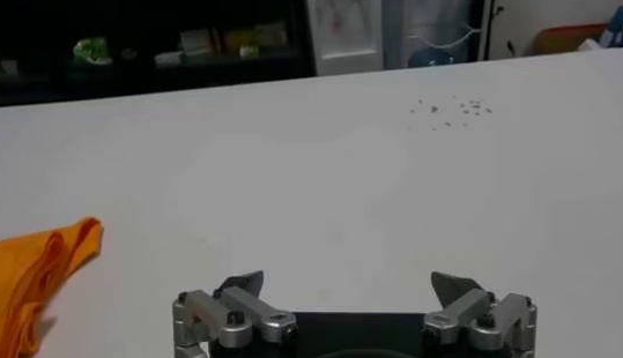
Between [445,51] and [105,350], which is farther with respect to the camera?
[445,51]

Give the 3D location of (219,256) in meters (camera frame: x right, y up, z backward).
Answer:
(-0.085, -0.072, -0.352)

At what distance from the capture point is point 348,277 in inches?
12.22

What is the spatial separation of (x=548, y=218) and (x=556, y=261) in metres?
0.050

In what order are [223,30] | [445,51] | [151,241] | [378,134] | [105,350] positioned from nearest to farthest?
1. [105,350]
2. [151,241]
3. [378,134]
4. [445,51]
5. [223,30]

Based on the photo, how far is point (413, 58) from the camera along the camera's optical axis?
67.39 inches

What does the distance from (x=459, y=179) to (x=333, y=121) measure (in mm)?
198

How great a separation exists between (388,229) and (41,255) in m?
0.319

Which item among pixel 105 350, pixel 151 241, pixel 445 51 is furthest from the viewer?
pixel 445 51

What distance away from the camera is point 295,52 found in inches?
69.28

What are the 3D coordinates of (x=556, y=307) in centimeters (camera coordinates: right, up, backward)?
(17.7, -9.3, -26.1)

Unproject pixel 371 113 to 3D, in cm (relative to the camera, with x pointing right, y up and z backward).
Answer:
(8.4, 9.0, -52.3)

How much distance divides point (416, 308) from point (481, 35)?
1.670 m

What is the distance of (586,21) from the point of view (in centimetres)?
184.6

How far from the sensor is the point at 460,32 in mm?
1804

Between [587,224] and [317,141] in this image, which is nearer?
[587,224]

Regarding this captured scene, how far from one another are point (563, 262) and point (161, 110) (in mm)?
591

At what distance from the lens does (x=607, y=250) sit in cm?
29.1

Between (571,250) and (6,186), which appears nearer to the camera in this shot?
(571,250)

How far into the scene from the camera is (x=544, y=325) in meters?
0.252

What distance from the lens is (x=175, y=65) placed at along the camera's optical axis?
1.841 metres

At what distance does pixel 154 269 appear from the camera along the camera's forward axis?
351 mm

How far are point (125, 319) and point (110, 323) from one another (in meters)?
0.012
